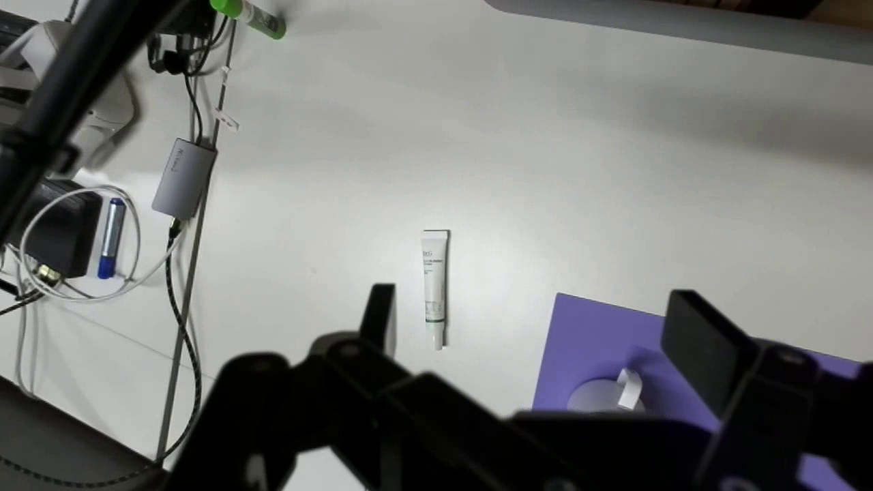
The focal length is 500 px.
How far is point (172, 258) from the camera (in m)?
0.738
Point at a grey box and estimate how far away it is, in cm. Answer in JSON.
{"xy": [184, 178], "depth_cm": 68.5}
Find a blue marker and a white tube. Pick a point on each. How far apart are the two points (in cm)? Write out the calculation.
Blue marker: pixel (112, 239), depth: about 76.1 cm
White tube: pixel (435, 280), depth: about 59.3 cm
Offset across the image: about 49.5 cm
Depth offset = 76.1 - 59.3 = 16.8 cm
Distance = sqrt(offset across the image^2 + depth offset^2) = sqrt(49.5^2 + 16.8^2) = 52.3 cm
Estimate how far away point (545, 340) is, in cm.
57.0
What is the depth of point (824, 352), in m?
0.486
